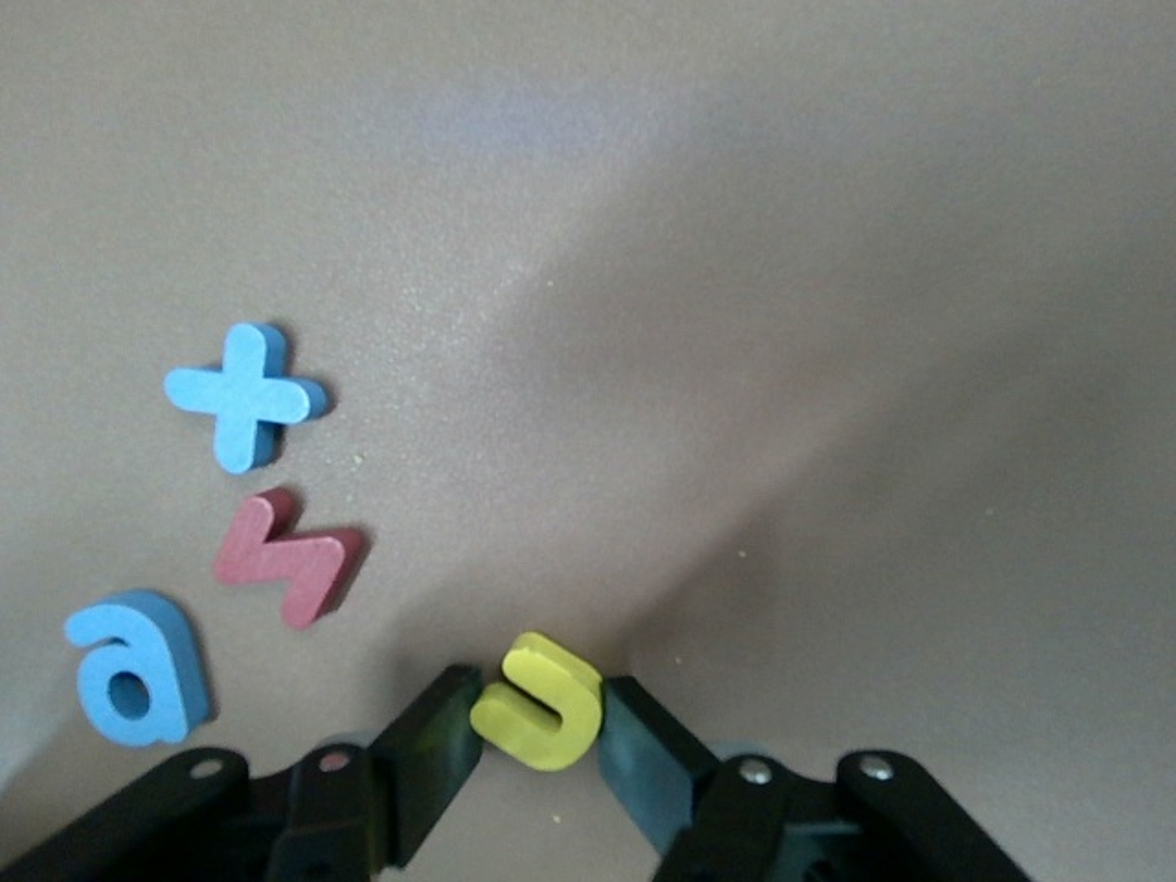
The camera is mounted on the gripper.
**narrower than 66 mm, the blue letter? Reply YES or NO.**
YES

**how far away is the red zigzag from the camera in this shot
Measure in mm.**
145

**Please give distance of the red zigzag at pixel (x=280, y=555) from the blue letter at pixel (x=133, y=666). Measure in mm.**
45

